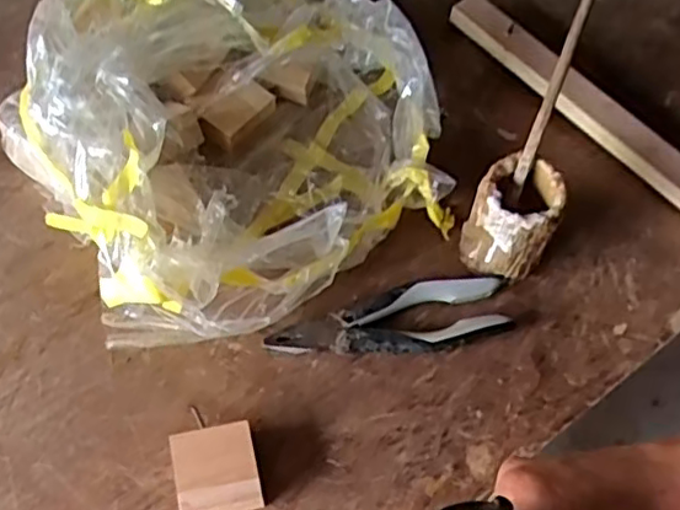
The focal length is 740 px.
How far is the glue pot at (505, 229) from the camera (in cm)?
58.8
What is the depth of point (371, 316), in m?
0.59
